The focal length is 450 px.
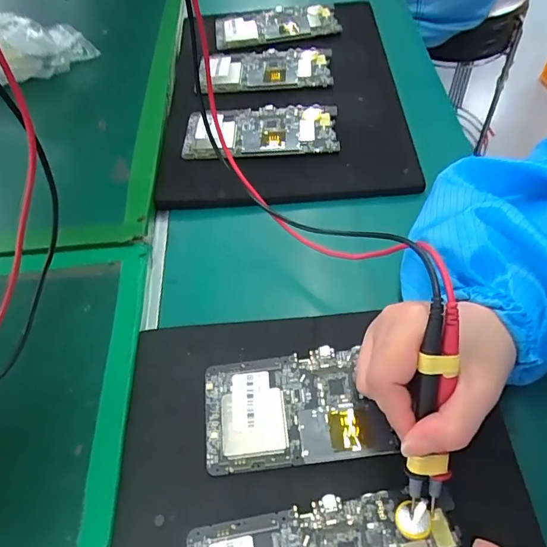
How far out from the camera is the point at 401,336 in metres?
0.239

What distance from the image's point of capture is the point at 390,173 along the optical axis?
0.424 m

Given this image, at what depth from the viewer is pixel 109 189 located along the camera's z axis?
1.389 feet

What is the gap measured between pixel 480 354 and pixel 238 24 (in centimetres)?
54.1

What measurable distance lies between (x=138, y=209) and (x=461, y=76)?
1.038 m

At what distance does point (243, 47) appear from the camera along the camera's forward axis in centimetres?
57.7

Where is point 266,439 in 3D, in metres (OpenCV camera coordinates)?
(-0.005, 0.107, 0.288)

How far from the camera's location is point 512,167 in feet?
1.133

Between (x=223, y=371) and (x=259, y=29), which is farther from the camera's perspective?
(x=259, y=29)

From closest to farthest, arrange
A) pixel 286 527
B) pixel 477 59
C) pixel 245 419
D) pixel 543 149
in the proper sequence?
pixel 286 527, pixel 245 419, pixel 543 149, pixel 477 59

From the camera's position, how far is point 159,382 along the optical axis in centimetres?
32.2

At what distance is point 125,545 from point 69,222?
26.8 centimetres

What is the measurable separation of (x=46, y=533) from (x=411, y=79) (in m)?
0.567

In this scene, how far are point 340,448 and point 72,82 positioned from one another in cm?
52.8

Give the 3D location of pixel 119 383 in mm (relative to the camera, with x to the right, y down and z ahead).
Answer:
(-110, 79, 319)

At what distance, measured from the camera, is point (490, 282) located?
28.2 cm

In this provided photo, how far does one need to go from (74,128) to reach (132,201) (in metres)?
0.142

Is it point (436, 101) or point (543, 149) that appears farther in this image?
point (436, 101)

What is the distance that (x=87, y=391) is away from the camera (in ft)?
1.032

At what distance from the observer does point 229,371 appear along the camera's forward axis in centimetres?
31.8

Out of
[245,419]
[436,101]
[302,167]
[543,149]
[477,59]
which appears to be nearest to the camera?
[245,419]

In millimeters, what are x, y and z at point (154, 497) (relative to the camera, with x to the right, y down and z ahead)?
(-75, 140, 279)

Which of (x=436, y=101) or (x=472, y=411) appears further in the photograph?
(x=436, y=101)
